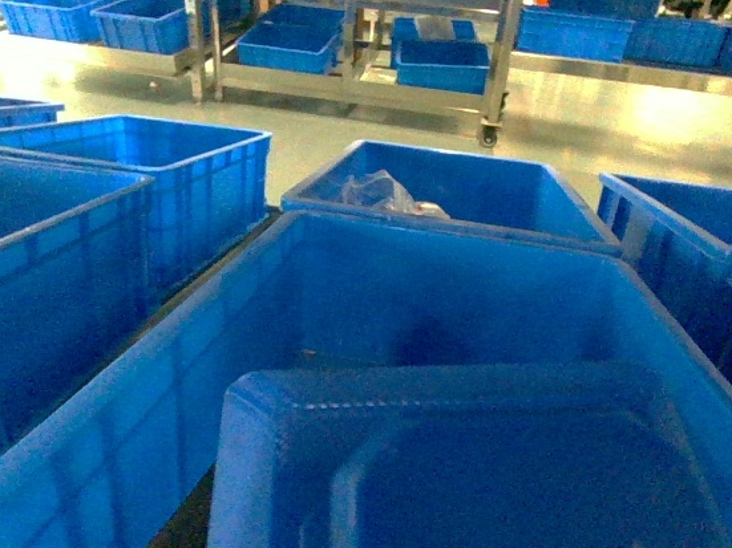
Depth comparison of the spot at (x=4, y=309) and the spot at (x=537, y=247): the farther is the spot at (x=537, y=247).
Comparing the spot at (x=306, y=276) and the spot at (x=253, y=264), the more distant object is the spot at (x=306, y=276).
The direct distance between the spot at (x=104, y=296) and the spot at (x=4, y=309) works out to one hundred thirty-six millimetres.
The spot at (x=294, y=242) is at a depth of five hundred fourteen millimetres.
The image puts the spot at (x=104, y=296) at a depth of five hundred twenty-nine millimetres.
The range from the camera to the spot at (x=180, y=356) is two hundred ninety-six millimetres.
Measured in 3D, the distance from the spot at (x=537, y=247) to the spot at (x=294, y=242) is two hundred thirty millimetres.
The Euclidean distance from the spot at (x=180, y=356) to the spot at (x=306, y=276) measures two hundred sixty-four millimetres.
